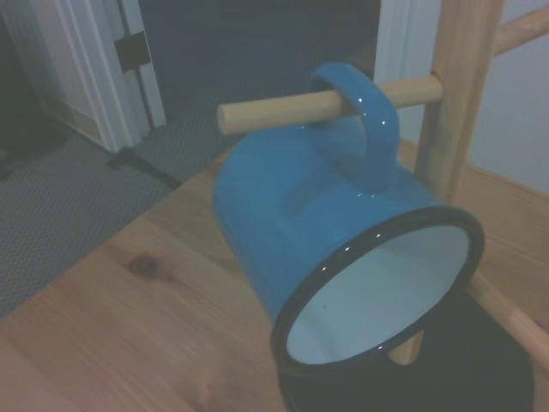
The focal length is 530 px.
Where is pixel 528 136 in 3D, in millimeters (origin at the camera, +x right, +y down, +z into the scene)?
(305, -87, 635)

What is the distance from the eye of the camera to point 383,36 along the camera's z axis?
0.791 metres

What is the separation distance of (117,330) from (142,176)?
4.639ft

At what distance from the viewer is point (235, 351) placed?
1.176 ft

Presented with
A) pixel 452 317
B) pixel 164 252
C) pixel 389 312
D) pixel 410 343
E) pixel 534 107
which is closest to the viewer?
pixel 389 312

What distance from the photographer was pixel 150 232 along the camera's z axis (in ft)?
1.454

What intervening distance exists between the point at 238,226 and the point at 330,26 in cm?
240.5

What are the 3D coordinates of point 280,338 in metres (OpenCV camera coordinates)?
(0.003, 0.046, 0.188)

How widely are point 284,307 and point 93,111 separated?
1.721 meters

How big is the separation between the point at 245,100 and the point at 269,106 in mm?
1909

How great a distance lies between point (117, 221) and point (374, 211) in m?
1.502

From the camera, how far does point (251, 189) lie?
20.8 centimetres

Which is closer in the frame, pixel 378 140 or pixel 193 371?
pixel 378 140

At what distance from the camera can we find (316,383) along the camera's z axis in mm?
327

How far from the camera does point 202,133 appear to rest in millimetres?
1897

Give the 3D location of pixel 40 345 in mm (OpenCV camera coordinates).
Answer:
(-162, 95, 371)

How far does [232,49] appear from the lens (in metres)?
2.342

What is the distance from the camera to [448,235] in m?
0.199

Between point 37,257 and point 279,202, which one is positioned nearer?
point 279,202

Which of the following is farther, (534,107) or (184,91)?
(184,91)

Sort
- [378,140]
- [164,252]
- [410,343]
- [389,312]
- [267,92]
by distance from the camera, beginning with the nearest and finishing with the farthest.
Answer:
[378,140], [389,312], [410,343], [164,252], [267,92]

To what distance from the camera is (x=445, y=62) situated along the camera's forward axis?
18.8 cm

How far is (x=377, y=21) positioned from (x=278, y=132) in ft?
8.028
